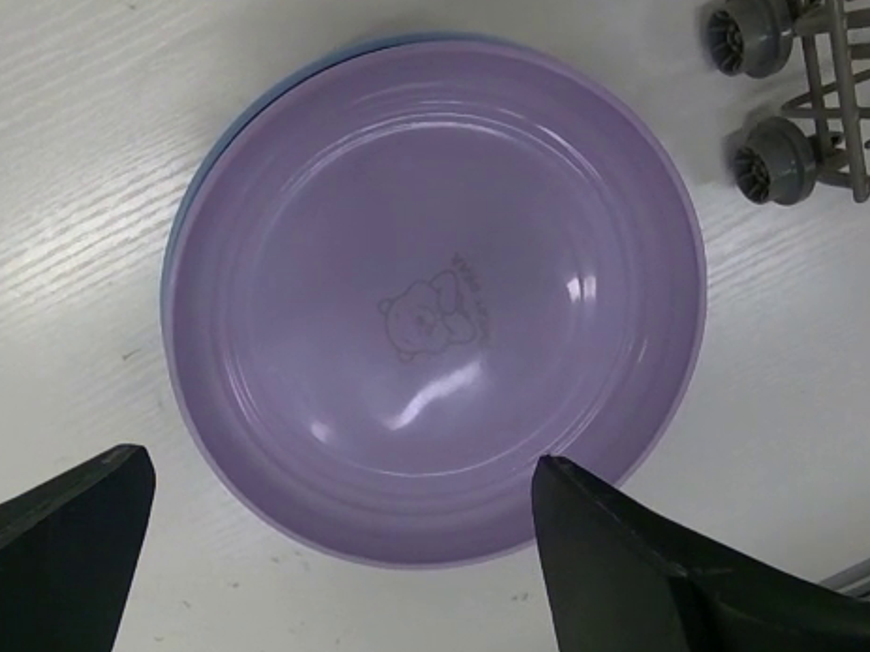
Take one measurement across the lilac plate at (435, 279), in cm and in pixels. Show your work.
True size ≈ 19.5 cm
Opposite edges: (205, 450), (660, 147)
Size in the image = √((660 - 205)² + (450 - 147)²) = 547 px
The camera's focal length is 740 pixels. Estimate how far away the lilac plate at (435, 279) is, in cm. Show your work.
Distance from the camera = focal length × true size / size in the image = 740 × 19.5 / 547 = 26.4 cm
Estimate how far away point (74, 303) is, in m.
0.312
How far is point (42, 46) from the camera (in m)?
0.275
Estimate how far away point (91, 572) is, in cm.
12.1
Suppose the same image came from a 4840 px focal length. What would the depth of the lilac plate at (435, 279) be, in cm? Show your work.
Distance from the camera = focal length × true size / size in the image = 4840 × 19.5 / 547 = 172.5 cm
